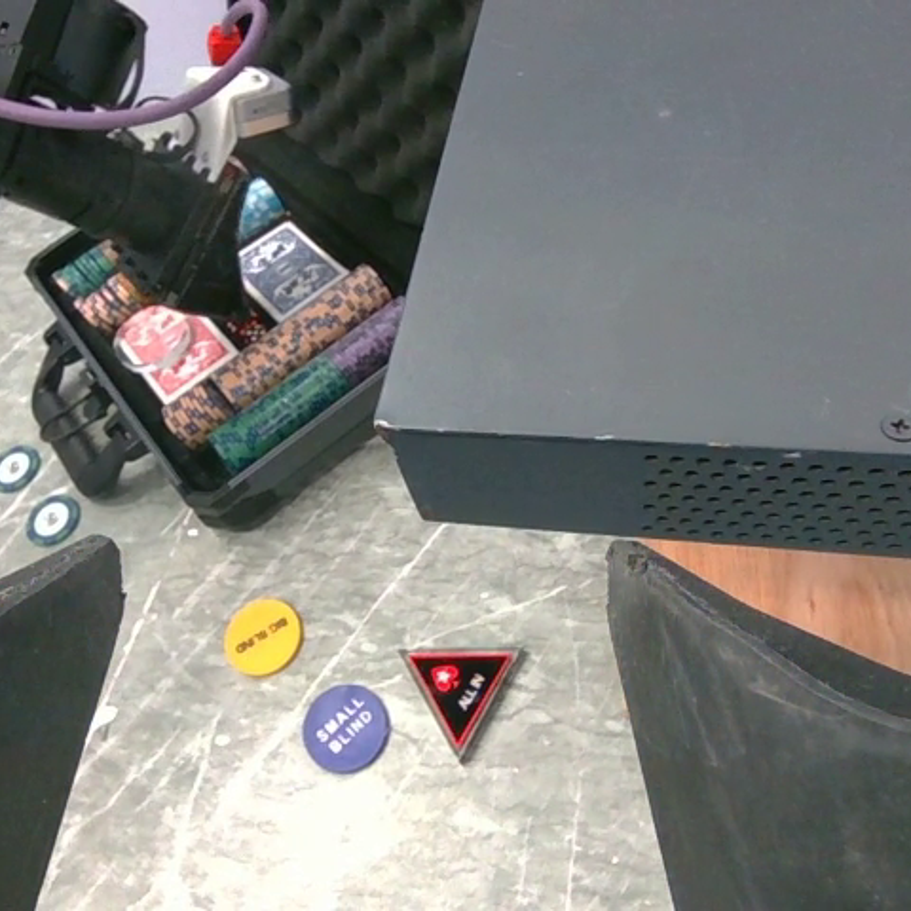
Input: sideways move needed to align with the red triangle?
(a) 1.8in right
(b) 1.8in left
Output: (a)
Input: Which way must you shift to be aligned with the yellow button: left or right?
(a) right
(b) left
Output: (b)
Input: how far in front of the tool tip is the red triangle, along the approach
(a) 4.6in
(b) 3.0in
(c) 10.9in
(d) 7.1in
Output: (a)
